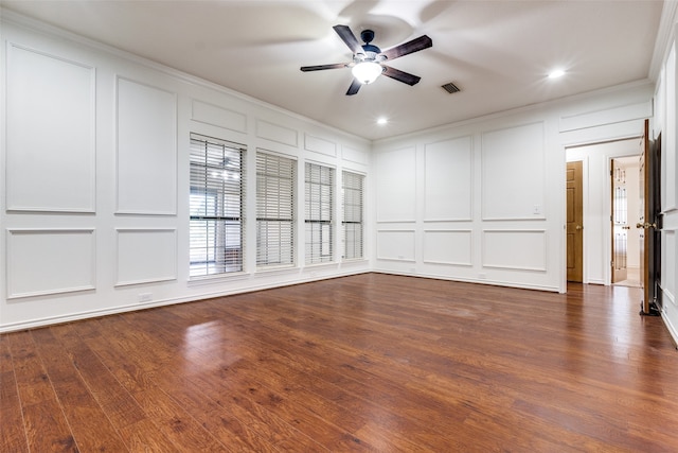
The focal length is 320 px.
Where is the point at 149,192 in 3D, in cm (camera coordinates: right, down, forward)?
(-219, -39, 371)

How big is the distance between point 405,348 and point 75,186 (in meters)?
3.49

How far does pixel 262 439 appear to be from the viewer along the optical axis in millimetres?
1382

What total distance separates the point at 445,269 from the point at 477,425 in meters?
4.61

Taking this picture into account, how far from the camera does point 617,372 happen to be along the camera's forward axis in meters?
2.02

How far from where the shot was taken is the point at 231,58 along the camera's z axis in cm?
364

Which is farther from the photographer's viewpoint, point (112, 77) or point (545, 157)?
point (545, 157)

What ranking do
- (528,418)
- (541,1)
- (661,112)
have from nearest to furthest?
(528,418), (541,1), (661,112)

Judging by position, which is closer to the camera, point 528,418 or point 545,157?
point 528,418

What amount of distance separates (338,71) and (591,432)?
3882 mm

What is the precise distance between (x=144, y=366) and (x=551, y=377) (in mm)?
2593

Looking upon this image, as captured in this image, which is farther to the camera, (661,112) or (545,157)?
(545,157)

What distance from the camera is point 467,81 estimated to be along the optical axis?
13.6 ft

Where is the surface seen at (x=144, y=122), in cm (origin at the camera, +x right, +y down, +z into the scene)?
(-224, -119, 368)

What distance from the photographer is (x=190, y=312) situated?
11.6 feet

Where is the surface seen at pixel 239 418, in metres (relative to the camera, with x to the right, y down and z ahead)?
(-0.48, 0.92, 1.54)

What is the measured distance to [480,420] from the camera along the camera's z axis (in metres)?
1.51

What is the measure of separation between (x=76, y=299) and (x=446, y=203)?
546 cm

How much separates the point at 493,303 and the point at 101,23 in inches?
201

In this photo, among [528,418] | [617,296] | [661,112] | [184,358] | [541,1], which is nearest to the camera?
[528,418]

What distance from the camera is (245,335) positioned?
9.03ft

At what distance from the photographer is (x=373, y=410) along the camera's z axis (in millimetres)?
1610

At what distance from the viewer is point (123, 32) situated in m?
3.15
